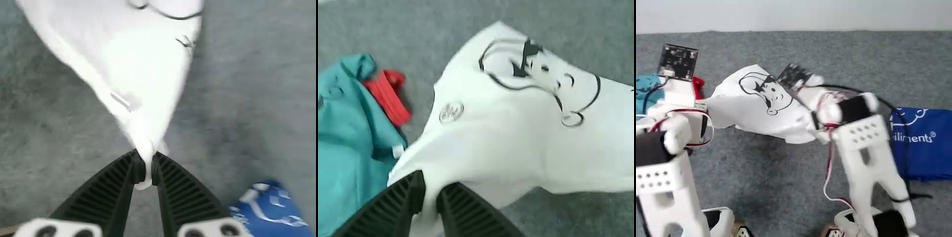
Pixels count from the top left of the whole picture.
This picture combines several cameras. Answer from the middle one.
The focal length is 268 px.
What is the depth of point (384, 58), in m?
0.383
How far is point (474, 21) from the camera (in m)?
0.375
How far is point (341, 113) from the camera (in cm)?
30.8
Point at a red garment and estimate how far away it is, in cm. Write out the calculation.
Position in the image: (386, 95)
Edges: (379, 73), (410, 117)
Apparent size = sqrt((410 - 379)**2 + (117 - 73)**2) = 54 px
Physical size ~ 6.8 cm
Distance = focal length * physical size / apparent size = 268 * 6.8 / 54 = 33.7 cm
